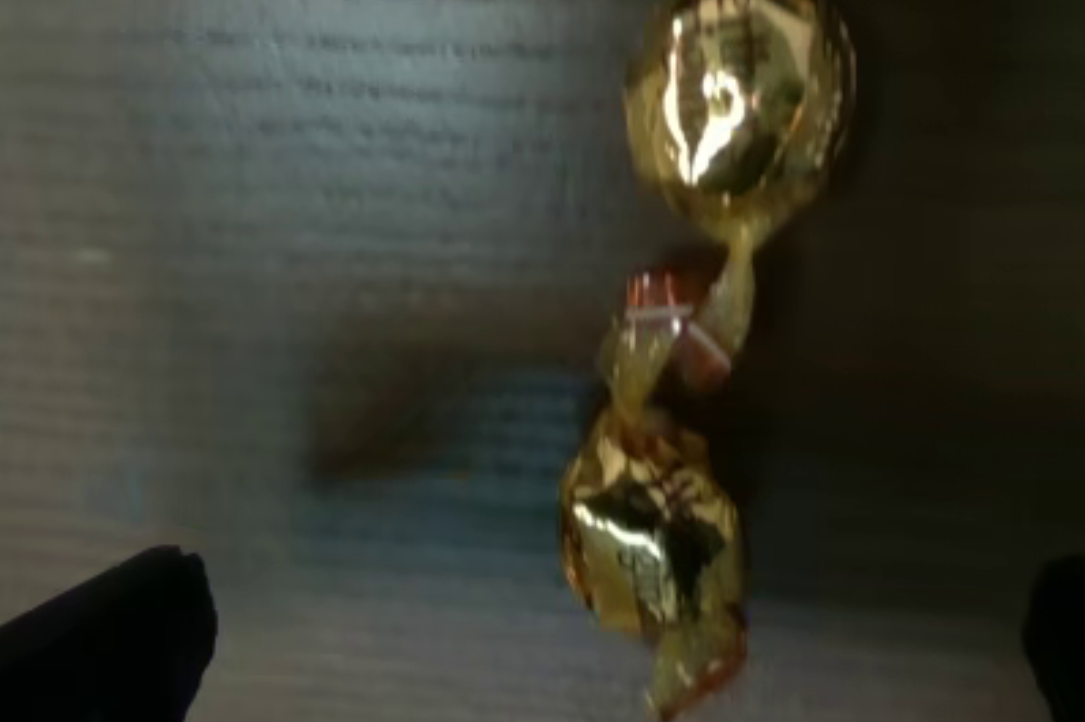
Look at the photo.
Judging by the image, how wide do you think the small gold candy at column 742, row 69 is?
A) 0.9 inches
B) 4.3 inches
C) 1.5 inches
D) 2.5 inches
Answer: A
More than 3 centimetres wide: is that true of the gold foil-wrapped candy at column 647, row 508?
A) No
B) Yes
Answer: A
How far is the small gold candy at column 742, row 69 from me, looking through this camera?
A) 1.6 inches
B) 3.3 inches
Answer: B
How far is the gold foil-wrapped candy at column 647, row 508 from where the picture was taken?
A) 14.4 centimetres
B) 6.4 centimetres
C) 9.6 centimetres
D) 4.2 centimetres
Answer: C
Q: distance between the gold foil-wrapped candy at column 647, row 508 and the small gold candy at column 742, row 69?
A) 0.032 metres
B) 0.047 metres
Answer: B
